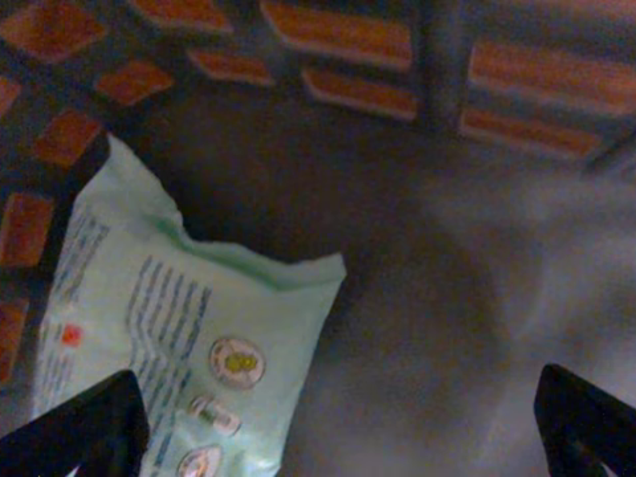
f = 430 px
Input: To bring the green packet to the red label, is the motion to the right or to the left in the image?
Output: left
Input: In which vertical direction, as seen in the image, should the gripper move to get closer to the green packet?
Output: up
